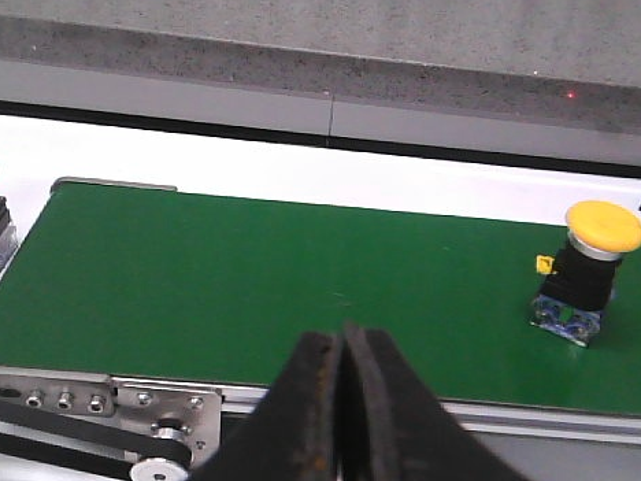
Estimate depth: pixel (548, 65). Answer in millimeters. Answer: 578 millimeters
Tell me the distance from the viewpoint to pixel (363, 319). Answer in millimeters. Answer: 368 millimeters
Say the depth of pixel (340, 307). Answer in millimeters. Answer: 373 millimeters
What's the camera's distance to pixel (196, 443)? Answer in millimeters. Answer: 351 millimeters
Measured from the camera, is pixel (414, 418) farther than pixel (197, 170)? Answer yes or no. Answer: No
